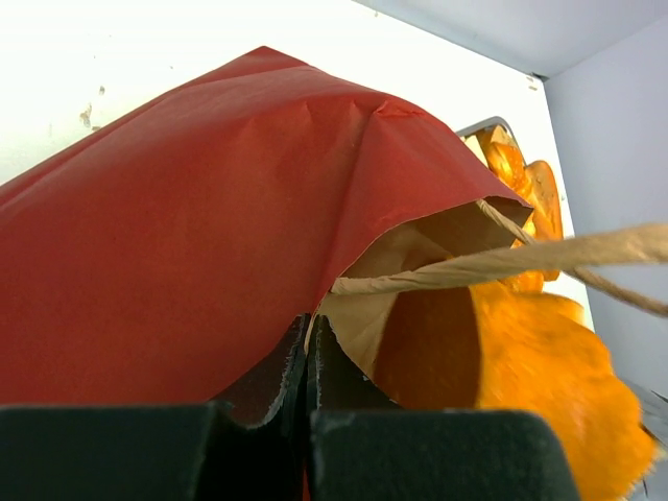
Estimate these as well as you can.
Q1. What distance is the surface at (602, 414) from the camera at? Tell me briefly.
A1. Around 151 mm.

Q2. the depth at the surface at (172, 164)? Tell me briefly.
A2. The surface at (172, 164) sits about 173 mm away.

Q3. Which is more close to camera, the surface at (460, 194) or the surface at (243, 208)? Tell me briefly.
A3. The closer one is the surface at (460, 194).

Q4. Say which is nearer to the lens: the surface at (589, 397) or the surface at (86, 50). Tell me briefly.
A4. I'd say the surface at (589, 397).

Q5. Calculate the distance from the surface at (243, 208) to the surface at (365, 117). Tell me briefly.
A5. Estimated: 59 mm.

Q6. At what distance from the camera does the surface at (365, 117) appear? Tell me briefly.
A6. The surface at (365, 117) sits about 152 mm away.

